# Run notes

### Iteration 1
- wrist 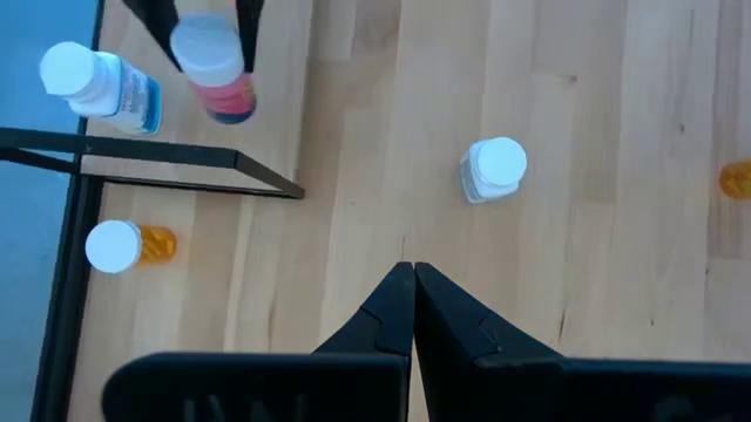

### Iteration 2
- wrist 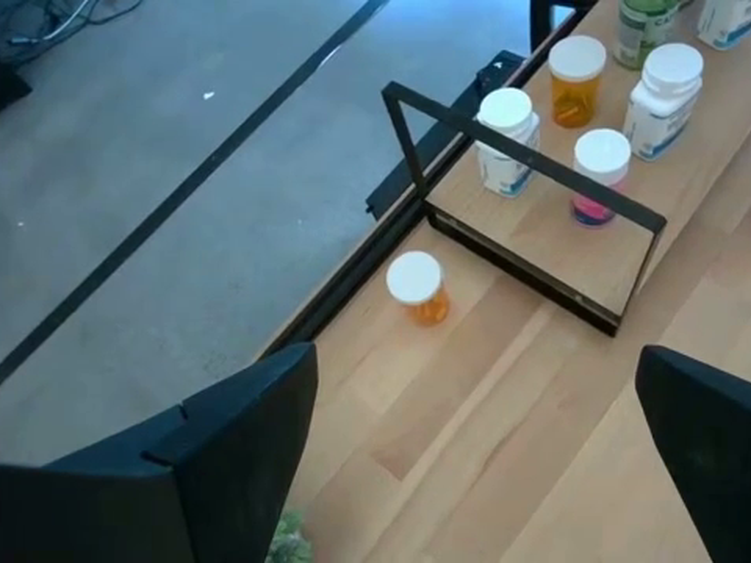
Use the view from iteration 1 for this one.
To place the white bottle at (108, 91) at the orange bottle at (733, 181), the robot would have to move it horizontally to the right in the image.
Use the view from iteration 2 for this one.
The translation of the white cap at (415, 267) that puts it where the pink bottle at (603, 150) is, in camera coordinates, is 0.133 m to the right, 0.080 m up and 0.056 m back.
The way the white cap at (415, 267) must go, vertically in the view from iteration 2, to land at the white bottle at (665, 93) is up.
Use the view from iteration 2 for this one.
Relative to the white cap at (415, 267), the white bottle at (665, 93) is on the right in the image.
